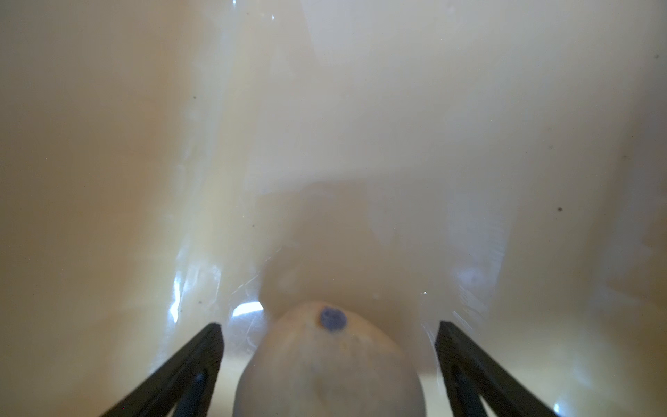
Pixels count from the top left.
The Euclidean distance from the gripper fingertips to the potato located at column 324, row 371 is 2 centimeters.
